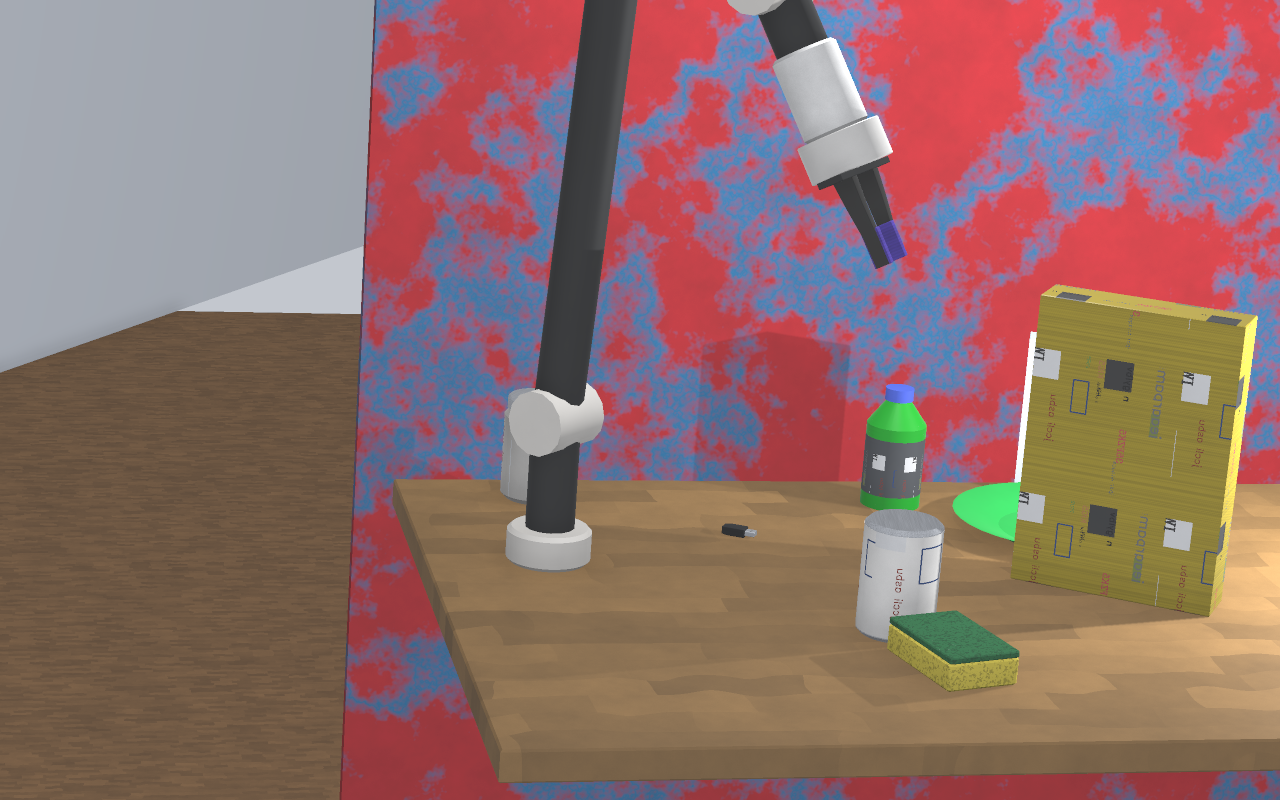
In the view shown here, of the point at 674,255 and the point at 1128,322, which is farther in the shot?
the point at 674,255

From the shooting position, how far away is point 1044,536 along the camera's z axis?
2909mm

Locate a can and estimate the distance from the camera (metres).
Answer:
(898, 569), 2.704 metres

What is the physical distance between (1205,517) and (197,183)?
15.841ft

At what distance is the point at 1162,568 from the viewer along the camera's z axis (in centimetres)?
286.8

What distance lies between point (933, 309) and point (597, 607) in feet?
2.757

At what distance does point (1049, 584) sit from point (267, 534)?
3025mm

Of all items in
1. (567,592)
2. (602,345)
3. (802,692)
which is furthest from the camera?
(602,345)

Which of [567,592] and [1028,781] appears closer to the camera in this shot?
[567,592]

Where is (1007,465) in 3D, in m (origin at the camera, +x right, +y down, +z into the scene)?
(0.440, 0.078, 3.527)

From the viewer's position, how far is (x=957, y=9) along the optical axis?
335.7 cm

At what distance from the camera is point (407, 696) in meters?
3.457

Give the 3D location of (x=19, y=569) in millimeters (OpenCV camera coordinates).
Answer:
(-1144, 312, 5434)

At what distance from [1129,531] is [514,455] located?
0.634 m

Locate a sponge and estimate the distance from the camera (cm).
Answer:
(953,650), 262.7 cm

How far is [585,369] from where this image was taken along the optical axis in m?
2.827

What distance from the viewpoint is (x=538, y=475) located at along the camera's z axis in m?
2.849

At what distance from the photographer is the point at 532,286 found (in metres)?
3.349

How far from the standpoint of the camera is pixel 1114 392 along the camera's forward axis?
9.344ft
